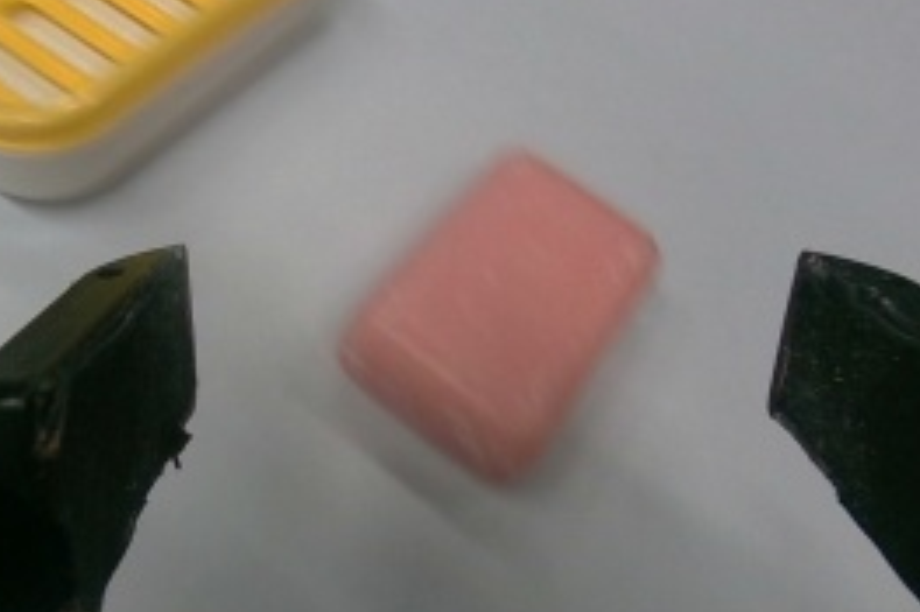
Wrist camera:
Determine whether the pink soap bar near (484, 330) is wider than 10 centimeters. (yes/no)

No.

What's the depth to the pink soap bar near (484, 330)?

The pink soap bar near (484, 330) lies at roughly 17.3 centimeters from the camera.

